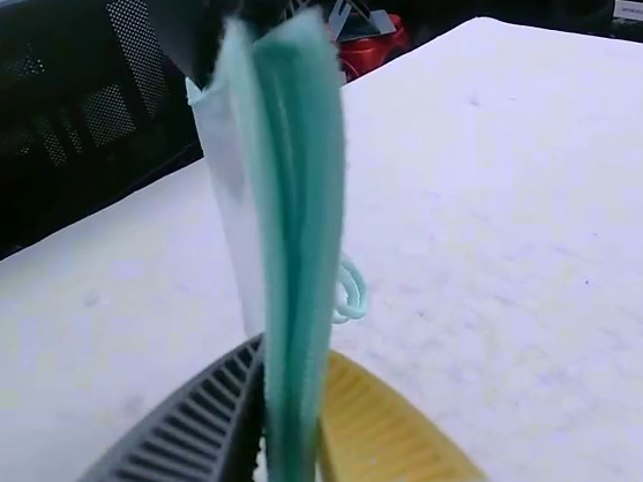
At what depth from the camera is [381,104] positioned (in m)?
0.58

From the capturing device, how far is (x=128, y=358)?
0.35m

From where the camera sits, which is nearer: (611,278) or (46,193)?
(611,278)

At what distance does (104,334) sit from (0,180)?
0.29 m

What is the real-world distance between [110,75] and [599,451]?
54.6 cm

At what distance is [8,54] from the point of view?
46.2 centimetres

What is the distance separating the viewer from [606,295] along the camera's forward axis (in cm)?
32.8

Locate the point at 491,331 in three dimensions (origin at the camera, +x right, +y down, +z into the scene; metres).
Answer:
(0.103, 0.055, 0.319)

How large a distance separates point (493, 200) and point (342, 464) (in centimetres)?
35.4

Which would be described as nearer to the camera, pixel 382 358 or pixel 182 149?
pixel 382 358

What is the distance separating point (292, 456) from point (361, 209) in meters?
0.33

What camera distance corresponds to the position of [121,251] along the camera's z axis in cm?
44.1

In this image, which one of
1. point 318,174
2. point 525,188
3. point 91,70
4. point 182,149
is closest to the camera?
point 318,174

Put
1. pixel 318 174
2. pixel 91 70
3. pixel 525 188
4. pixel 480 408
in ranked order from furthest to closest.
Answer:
pixel 91 70 → pixel 525 188 → pixel 480 408 → pixel 318 174

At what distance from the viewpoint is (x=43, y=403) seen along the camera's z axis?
32.9 centimetres

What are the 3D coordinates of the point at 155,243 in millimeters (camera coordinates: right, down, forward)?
(-142, 2, 442)

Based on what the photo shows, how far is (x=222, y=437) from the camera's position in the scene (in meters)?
0.10

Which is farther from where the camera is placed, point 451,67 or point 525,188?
point 451,67

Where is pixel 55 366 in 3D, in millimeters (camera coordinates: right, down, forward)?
(-180, 85, 352)

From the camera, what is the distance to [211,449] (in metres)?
0.10

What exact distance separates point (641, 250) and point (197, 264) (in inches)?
12.48

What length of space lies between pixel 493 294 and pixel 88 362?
0.27 m

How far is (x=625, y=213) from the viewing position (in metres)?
0.38
